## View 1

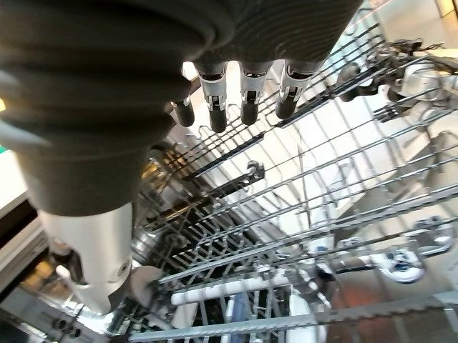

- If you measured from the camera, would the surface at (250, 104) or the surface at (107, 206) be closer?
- the surface at (107, 206)
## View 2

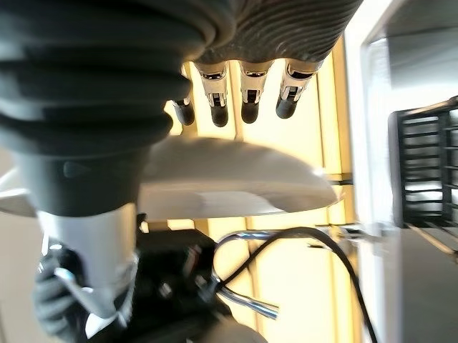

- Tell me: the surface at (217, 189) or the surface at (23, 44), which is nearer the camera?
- the surface at (23, 44)
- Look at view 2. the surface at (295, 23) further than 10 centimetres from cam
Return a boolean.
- false
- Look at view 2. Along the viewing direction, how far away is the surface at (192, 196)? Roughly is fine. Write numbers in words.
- eleven centimetres
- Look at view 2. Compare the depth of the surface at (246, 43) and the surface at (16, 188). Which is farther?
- the surface at (16, 188)
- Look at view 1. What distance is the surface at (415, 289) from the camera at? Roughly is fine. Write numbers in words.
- sixteen centimetres
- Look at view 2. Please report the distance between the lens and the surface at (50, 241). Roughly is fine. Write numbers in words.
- seven centimetres
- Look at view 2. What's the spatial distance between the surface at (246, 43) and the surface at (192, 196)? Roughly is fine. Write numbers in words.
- seven centimetres
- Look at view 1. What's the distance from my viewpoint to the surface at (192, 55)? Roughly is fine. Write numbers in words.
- six centimetres
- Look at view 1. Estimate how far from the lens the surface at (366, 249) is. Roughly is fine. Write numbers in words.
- nineteen centimetres
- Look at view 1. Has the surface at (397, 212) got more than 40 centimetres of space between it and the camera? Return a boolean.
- false
